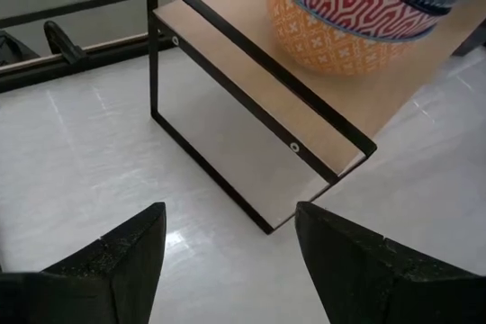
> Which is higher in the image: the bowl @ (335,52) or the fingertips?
the bowl @ (335,52)
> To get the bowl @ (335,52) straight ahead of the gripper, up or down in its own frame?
up
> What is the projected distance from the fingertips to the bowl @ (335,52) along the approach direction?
134 mm
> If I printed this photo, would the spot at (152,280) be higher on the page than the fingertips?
no
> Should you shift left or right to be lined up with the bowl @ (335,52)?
right
